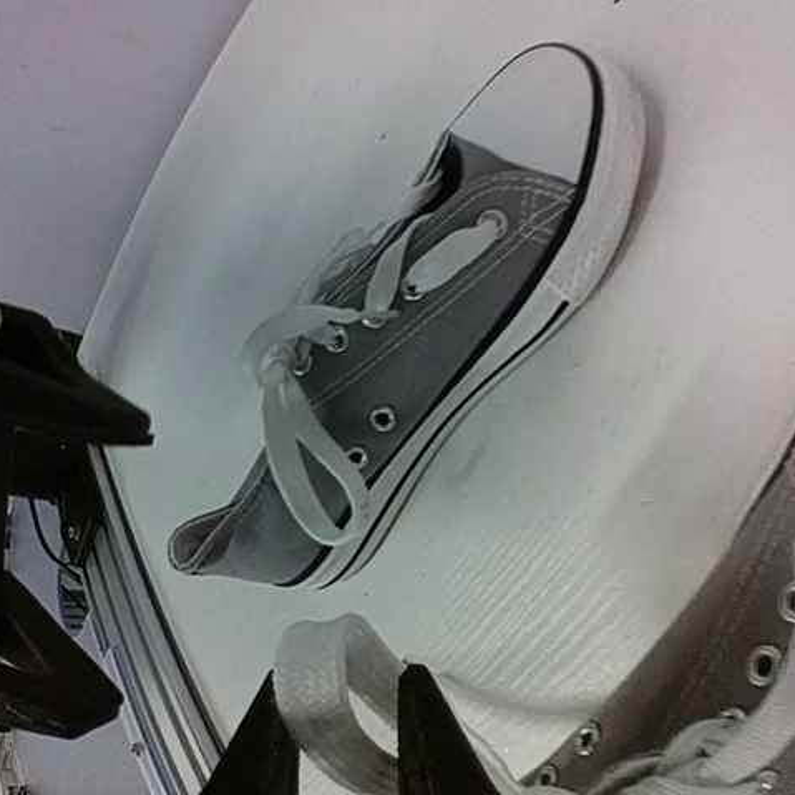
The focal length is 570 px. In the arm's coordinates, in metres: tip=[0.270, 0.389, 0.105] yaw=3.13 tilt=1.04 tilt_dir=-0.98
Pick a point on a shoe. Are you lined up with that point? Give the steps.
Shoe: pixel (422, 309)
Going straight down, the gripper lands at: (363, 683)
Offset right in the picture ≈ -0.026 m (measured parallel to the ground, though from here the point appears right of the landing spot)
Offset up in the picture ≈ 0.104 m
Picture right, in the arm's axes = (cos(yaw), sin(yaw)) = (cos(3.13), sin(3.13)) = (-1.000, 0.012)
Picture up, in the arm's axes = (-sin(yaw), cos(yaw)) = (-0.012, -1.000)
Move = offset right · picture right + offset up · picture up = -0.026 · (-1.000, 0.012) + 0.104 · (-0.012, -1.000) = (0.025, -0.104) m
New position = tip + move = (0.270, 0.389) + (0.025, -0.104) = (0.295, 0.285) m
Length of the move = √(0.025² + (-0.104)²) = 0.107 m
Lined up (within 0.02 m)? 0.107 ≥ 0.02, so no
